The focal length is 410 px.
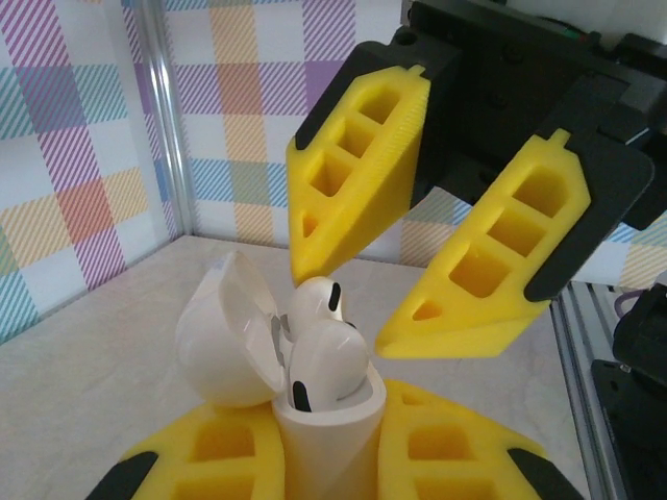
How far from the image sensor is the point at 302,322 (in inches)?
3.29

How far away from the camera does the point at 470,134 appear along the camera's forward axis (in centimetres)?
14.0

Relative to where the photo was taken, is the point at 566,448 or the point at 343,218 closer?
the point at 343,218

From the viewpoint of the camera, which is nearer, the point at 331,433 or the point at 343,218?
the point at 331,433

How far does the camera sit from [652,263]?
617 millimetres

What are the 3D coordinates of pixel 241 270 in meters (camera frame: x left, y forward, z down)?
(0.018, 0.085, 0.004)

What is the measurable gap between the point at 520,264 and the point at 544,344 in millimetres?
509

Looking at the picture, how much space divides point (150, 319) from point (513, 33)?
603 mm

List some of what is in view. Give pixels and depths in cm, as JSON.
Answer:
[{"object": "white charging case", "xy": [324, 449], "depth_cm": 6.5}]

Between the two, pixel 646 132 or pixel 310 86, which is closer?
pixel 646 132

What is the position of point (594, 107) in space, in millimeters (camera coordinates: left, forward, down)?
(-62, 94, -33)

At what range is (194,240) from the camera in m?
0.863

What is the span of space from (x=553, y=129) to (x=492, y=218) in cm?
2.5

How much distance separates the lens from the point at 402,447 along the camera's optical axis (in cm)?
6.1

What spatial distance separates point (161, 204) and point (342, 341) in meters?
0.850

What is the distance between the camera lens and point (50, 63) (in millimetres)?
594

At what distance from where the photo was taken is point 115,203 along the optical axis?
28.79 inches

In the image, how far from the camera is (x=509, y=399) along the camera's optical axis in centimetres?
44.2
